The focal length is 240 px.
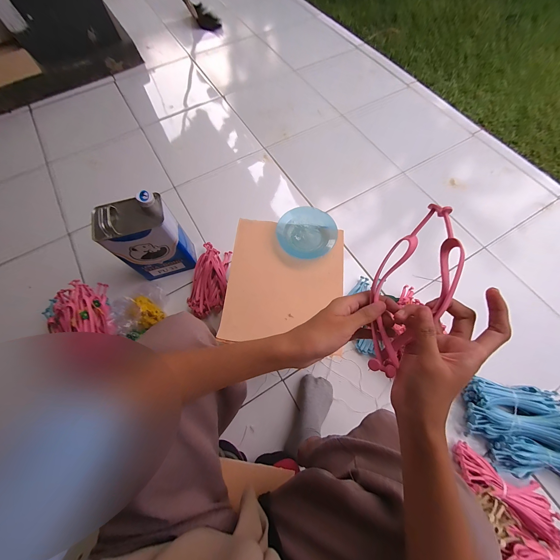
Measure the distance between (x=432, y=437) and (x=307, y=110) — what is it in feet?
4.023

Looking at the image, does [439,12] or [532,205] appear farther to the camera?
[439,12]

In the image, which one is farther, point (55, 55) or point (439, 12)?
point (439, 12)

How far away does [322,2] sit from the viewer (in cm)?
168.7

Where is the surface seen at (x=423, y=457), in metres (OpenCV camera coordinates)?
(0.127, 0.158, 0.211)

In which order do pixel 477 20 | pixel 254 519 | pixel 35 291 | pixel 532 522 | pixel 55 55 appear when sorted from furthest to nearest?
pixel 477 20 → pixel 55 55 → pixel 35 291 → pixel 532 522 → pixel 254 519

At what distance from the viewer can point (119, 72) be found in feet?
3.631

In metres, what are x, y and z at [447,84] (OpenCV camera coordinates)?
(0.990, -1.158, 1.405)

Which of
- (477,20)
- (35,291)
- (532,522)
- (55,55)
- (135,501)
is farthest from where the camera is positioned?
(477,20)

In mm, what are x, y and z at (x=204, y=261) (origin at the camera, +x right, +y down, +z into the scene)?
(-225, -55, 711)

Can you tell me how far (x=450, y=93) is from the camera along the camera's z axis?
4.528 feet

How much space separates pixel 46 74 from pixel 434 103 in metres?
1.691

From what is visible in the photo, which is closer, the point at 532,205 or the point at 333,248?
the point at 333,248

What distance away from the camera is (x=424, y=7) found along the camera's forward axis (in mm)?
1633

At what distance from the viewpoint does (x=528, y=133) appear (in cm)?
127.0

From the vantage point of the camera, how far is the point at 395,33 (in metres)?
1.563

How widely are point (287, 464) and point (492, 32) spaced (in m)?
2.641

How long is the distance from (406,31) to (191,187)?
188.6 centimetres

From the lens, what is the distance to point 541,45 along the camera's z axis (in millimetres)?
1522

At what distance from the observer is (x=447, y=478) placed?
0.205m

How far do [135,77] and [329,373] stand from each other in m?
1.596

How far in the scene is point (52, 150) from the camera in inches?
38.12

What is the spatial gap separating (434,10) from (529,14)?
632mm
